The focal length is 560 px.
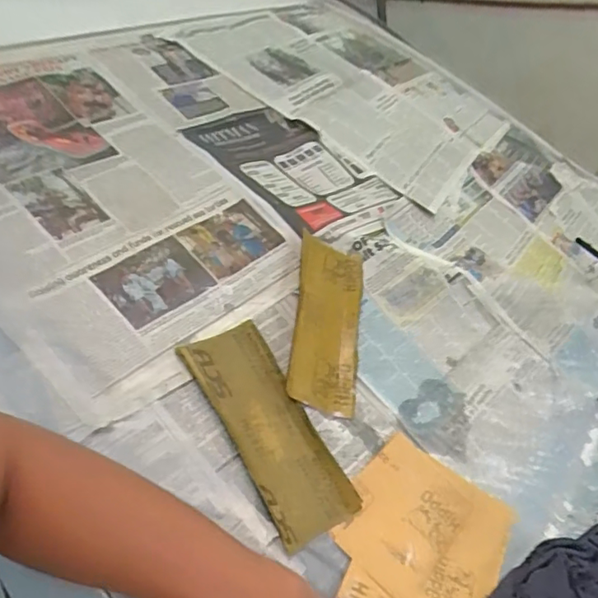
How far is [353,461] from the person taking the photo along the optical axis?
575 millimetres

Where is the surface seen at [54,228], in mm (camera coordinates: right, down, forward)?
(-260, -74, 617)

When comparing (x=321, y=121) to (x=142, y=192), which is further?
(x=321, y=121)

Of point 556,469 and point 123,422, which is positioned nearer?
point 123,422

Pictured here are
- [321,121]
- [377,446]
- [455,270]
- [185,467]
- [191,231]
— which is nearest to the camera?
[185,467]

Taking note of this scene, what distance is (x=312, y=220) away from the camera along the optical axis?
0.726m

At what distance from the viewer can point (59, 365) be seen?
0.537 metres

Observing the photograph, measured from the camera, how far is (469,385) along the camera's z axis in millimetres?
688

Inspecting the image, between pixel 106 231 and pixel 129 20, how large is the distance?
52.5cm

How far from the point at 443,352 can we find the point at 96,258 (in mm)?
423

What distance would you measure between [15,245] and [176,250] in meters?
0.161

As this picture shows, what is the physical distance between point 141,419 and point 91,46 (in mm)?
583

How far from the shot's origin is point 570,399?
0.727 meters

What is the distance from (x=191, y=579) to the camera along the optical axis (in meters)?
0.375

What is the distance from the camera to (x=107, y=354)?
554 millimetres

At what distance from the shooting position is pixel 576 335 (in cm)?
78.2

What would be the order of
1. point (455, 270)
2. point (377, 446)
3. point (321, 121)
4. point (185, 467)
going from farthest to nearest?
1. point (321, 121)
2. point (455, 270)
3. point (377, 446)
4. point (185, 467)

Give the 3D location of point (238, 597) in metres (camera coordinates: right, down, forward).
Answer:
(-0.042, 0.207, 0.382)

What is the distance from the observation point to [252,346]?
605 millimetres

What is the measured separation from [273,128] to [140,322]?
0.413m

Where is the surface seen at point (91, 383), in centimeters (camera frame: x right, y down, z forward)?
(-19.6, 8.0, 53.8)

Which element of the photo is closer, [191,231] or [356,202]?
[191,231]

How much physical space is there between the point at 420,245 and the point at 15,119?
0.534 meters
